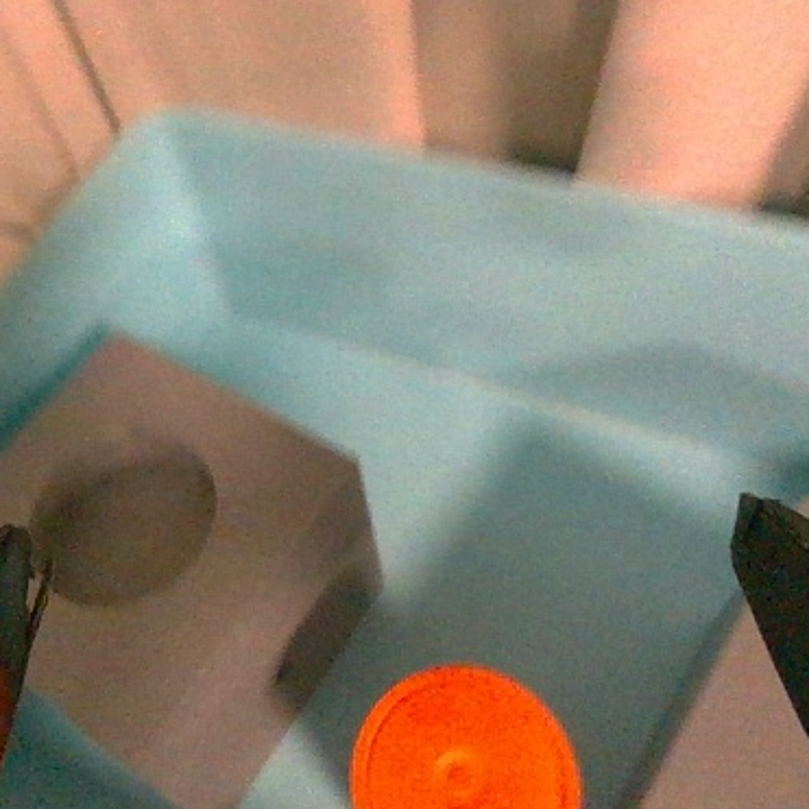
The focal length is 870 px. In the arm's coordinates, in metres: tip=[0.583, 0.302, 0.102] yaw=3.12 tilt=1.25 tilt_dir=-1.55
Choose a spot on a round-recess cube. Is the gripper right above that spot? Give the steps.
Round-recess cube: at (142, 568)
Where the gripper would land: (386, 773)
Gap right in the picture ~ -0.056 m
Gap up in the picture ~ 0.050 m
Picture right, in the arm's axes = (cos(yaw), sin(yaw)) = (cos(3.12), sin(3.12)) = (-1.000, 0.022)
Picture up, in the arm's axes = (-sin(yaw), cos(yaw)) = (-0.022, -1.000)
Move = gap right * picture right + gap up * picture up = -0.056 * (-1.000, 0.022) + 0.050 * (-0.022, -1.000) = (0.055, -0.051) m
Target = tip + move = (0.583, 0.302) + (0.055, -0.051) = (0.638, 0.251) m
Length of the move = sqrt(0.055**2 + (-0.051)**2) = 0.075 m
Lined up (within 0.02 m)? 0.075 >= 0.02, so no
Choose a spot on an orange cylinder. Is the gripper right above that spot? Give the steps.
Orange cylinder: at (469, 766)
Where the gripper would land: (386, 773)
Gap right in the picture ~ 0.017 m
Gap up in the picture ~ 0.001 m
Picture right, in the arm's axes = (cos(yaw), sin(yaw)) = (cos(3.12), sin(3.12)) = (-1.000, 0.022)
Picture up, in the arm's axes = (-sin(yaw), cos(yaw)) = (-0.022, -1.000)
Move = gap right * picture right + gap up * picture up = 0.017 * (-1.000, 0.022) + 0.001 * (-0.022, -1.000) = (-0.017, -0.001) m
Target = tip + move = (0.583, 0.302) + (-0.017, -0.001) = (0.566, 0.301) m
Length of the move = sqrt((-0.017)**2 + (-0.001)**2) = 0.017 m
Lined up (within 0.02 m)? 0.017 < 0.02, so yes
